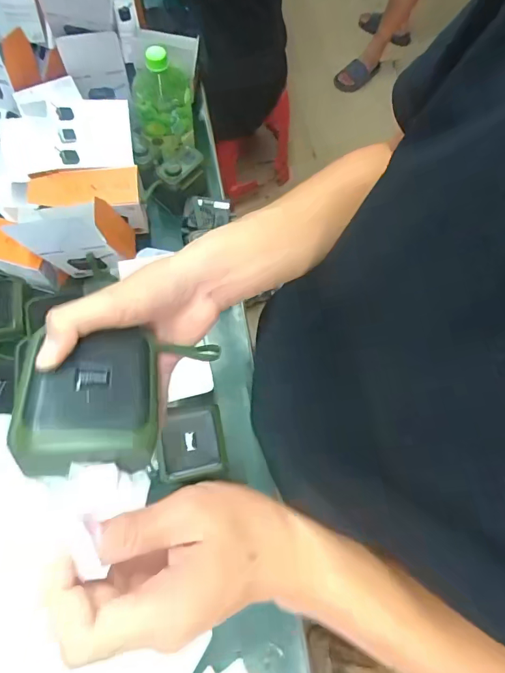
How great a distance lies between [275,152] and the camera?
4.887 feet

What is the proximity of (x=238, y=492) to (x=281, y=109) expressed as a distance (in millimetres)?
1417

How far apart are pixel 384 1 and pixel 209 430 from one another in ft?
8.851

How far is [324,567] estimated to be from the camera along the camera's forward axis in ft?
0.908

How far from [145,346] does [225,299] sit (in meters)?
0.072

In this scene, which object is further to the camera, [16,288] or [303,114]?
[303,114]

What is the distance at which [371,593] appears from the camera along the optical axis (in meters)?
0.275

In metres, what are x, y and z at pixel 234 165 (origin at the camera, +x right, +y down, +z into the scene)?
(-0.063, -0.602, 1.379)

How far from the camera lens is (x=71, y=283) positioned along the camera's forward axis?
64.3 cm

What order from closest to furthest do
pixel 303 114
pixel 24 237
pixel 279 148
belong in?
pixel 24 237 → pixel 279 148 → pixel 303 114

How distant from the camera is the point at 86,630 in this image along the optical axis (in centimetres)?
20.2

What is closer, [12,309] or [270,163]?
[12,309]

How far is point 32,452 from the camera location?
250 mm

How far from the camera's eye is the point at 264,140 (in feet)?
4.621

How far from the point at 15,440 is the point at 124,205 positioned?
39.7cm

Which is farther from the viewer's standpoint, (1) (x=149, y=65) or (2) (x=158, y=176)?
(2) (x=158, y=176)

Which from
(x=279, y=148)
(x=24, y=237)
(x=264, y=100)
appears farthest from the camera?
(x=279, y=148)

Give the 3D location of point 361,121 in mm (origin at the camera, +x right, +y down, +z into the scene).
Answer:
(539, -1063, 1922)

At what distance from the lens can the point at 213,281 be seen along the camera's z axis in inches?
12.51

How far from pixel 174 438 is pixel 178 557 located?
33.8cm

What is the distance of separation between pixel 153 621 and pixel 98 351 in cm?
15.1

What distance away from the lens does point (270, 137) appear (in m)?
1.421

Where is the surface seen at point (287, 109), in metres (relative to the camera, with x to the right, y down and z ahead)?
(0.125, -0.809, 1.369)
